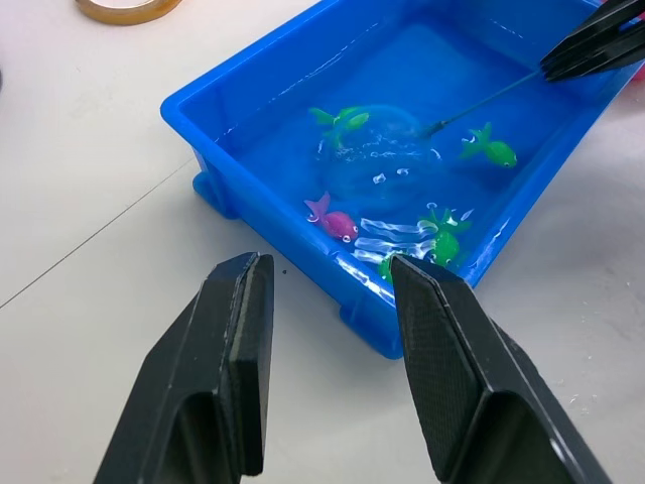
viewer distance to the surface at (366,92) (meters): 0.296
viewer distance to the surface at (343,260) (meters): 0.182
viewer distance to the surface at (638,334) (meters): 0.247
viewer distance to the surface at (568,345) (meters): 0.243
viewer distance to the surface at (348,324) (meters): 0.223
viewer distance to the surface at (624,323) (meters): 0.250
the surface at (124,253) depth from viewpoint (meters): 0.255
the surface at (366,92) / the surface at (624,323) distance (meters): 0.235
